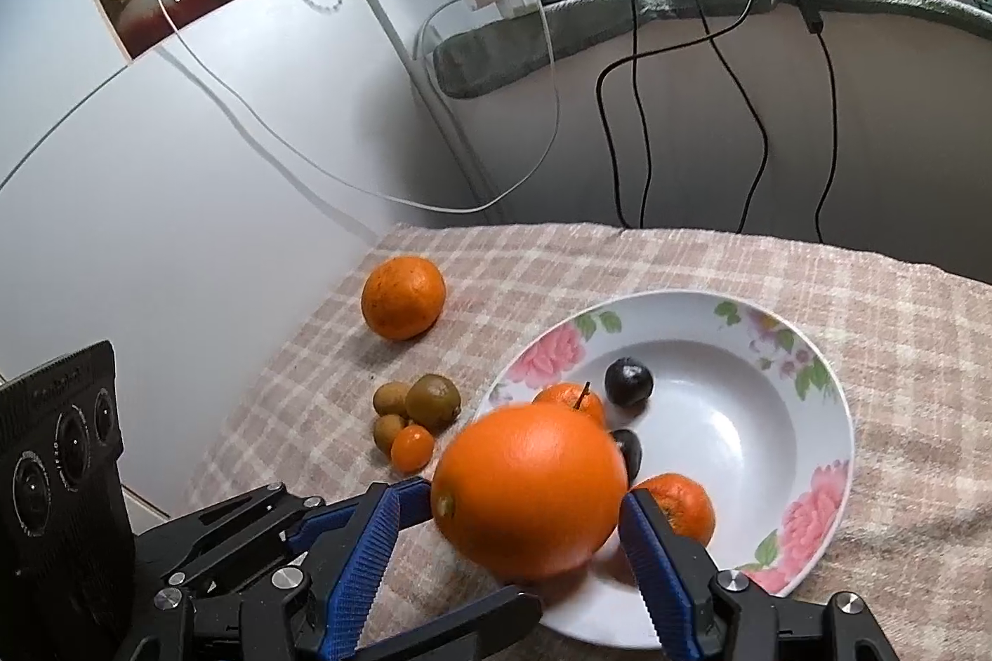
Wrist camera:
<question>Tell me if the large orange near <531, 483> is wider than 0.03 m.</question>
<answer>yes</answer>
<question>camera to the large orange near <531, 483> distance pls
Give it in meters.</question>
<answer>~0.129 m</answer>
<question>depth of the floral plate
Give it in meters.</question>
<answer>~0.184 m</answer>
